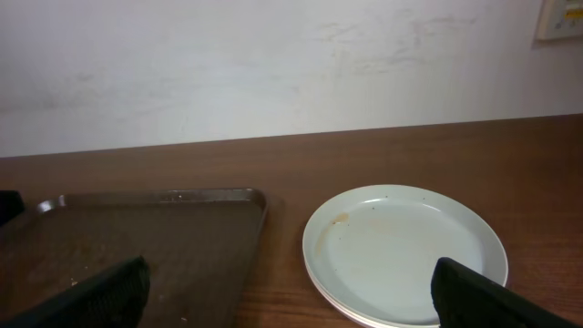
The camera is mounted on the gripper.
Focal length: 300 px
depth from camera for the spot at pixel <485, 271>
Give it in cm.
Depth: 26.9 centimetres.
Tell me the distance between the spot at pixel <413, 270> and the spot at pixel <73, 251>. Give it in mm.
Estimated: 423 millimetres.
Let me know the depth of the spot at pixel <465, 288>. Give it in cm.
Roughly 7.7 centimetres.
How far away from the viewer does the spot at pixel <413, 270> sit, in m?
Estimated at 0.286 metres.
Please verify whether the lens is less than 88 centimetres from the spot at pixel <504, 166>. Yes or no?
yes
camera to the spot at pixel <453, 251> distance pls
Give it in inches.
It's 11.7 inches away.
